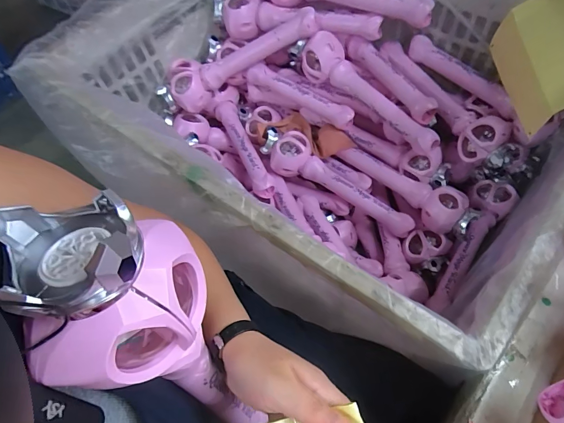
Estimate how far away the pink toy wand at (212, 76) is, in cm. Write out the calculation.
Edge pixels: (171, 97), (318, 26)
Real size ≈ 34.3 cm
Size in the image = √((318 − 171)² + (97 − 26)²) = 163 px
Focal length ≈ 360 px
Depth = focal length × real size / size in the image = 360 × 34.3 / 163 = 75.8 cm
